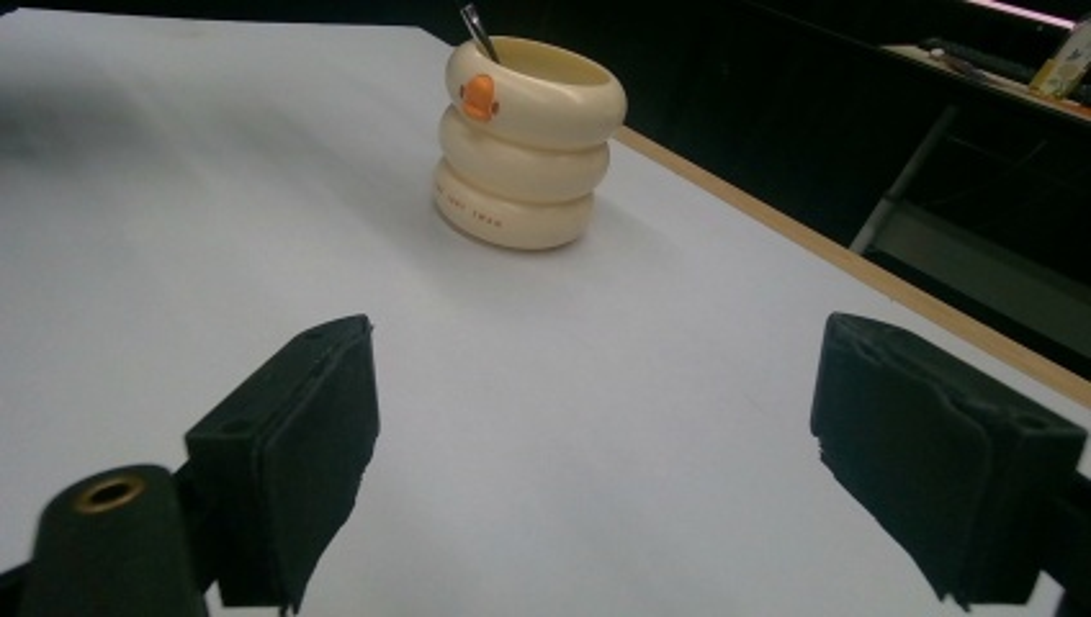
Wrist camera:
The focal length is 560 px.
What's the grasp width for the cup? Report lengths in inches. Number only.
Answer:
3.9
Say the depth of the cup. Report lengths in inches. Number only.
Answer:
11.1
